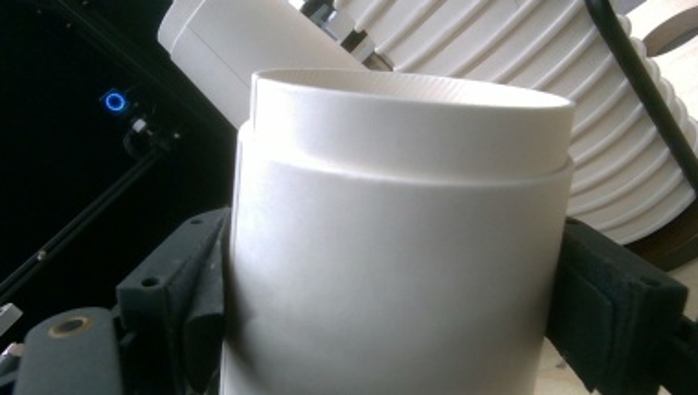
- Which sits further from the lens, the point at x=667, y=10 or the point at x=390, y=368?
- The point at x=667, y=10.
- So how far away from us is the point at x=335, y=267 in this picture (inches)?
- About 2.4 inches.
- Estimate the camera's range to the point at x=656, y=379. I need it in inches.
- About 2.6 inches.
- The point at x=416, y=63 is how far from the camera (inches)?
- About 7.0 inches.
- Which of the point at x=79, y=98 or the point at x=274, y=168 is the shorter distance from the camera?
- The point at x=274, y=168.
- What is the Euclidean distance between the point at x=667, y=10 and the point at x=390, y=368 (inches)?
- About 16.0 inches.
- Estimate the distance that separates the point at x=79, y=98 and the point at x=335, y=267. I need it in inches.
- About 63.6 inches.
